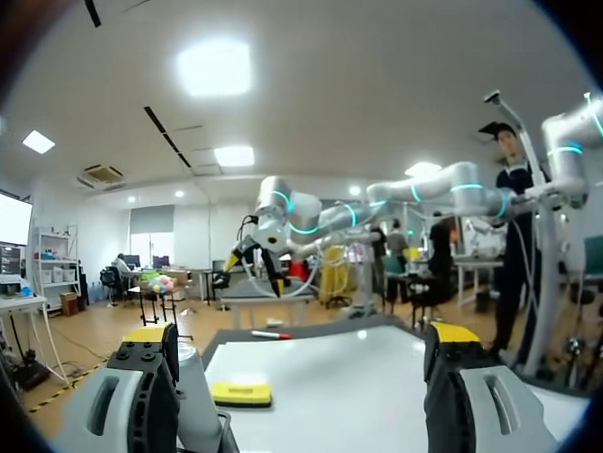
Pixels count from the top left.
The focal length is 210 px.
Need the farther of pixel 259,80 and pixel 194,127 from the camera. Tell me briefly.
Pixel 194,127 lies farther out.
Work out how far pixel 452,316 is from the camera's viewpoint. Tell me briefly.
Close to 2.21 meters.
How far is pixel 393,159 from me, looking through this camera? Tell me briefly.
Estimated at 3.54 meters.
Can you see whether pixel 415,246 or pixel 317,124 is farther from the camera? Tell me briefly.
I'd go with pixel 415,246.
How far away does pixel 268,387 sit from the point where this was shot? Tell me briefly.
Close to 0.31 meters.
